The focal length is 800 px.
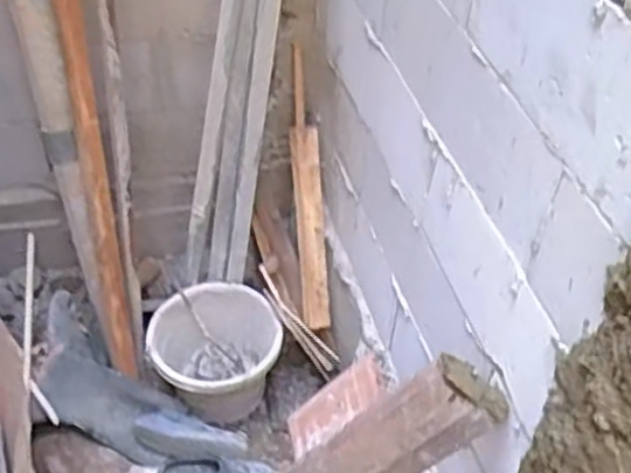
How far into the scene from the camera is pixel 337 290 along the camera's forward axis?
1.90 m

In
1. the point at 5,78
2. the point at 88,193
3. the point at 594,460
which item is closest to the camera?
the point at 594,460

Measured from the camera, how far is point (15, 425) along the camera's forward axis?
1536 millimetres

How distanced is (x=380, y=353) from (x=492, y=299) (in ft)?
1.81

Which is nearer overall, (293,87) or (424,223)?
(424,223)

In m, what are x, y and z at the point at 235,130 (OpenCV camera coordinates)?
(-0.165, -0.220, 1.647)

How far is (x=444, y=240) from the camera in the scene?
129.8 centimetres

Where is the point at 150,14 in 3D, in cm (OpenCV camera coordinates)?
(-35.0, -47.0, 168.4)

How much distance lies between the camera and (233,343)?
1836 mm

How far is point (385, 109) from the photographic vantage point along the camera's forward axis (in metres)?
1.46

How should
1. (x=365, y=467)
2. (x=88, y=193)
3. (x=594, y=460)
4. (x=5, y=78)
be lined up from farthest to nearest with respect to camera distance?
(x=5, y=78) > (x=88, y=193) > (x=365, y=467) > (x=594, y=460)

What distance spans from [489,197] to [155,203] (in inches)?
41.07

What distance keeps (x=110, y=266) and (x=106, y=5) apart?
0.53 m

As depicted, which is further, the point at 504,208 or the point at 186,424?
the point at 186,424

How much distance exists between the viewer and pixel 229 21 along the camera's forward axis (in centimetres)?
150.5

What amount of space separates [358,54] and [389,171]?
250mm

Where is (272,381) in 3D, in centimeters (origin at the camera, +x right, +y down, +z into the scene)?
(-10.0, 34.0, 188.1)

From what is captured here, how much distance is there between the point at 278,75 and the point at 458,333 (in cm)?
85.0

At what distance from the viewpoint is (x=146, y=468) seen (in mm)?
1666

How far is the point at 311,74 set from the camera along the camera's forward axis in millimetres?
1794

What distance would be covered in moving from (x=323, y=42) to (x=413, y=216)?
0.51 m

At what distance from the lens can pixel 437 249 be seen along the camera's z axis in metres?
1.33

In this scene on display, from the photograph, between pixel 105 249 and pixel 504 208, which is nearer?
pixel 504 208
